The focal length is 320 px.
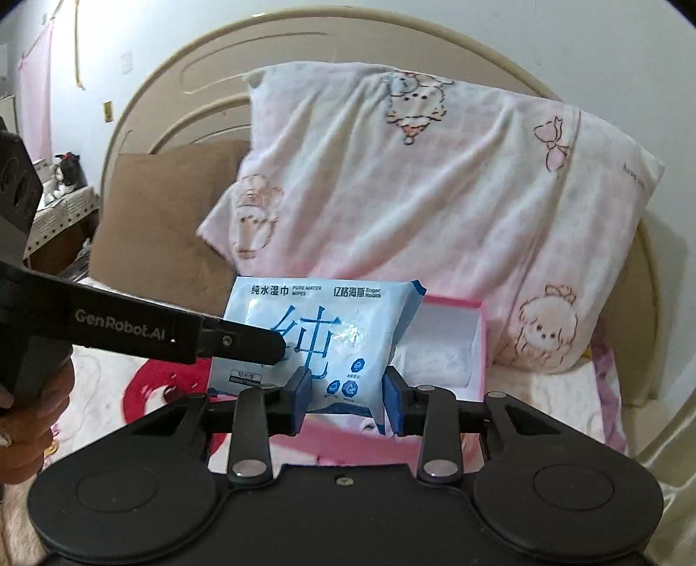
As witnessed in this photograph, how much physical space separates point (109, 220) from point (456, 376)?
0.87m

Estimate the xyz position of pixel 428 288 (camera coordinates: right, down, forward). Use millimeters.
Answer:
(119, -20, 447)

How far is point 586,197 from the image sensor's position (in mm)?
311

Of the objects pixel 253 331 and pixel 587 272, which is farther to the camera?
pixel 587 272

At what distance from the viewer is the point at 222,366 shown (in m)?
0.17

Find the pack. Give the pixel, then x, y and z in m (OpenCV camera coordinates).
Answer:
(322, 335), at (-0.010, 0.016, 0.149)

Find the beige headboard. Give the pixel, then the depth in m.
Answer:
[183, 83], 0.571 m

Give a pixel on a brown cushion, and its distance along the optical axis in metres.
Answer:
(165, 218), 0.583 metres

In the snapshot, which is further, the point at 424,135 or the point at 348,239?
the point at 348,239

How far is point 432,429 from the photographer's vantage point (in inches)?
2.86

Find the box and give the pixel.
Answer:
(481, 331)

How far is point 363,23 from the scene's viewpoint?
1.272 feet

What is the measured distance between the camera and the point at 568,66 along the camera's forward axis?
1.055 ft

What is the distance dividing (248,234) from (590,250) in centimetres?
50.6

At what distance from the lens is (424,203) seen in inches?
15.88

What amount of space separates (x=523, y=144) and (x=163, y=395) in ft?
2.06

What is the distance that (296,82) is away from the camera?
1.327ft

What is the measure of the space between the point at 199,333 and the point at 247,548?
8.4cm

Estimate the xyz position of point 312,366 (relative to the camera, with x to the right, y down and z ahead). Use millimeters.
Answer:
(-14, 29, 144)

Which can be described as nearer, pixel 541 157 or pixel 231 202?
pixel 541 157

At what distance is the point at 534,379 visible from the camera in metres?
0.41
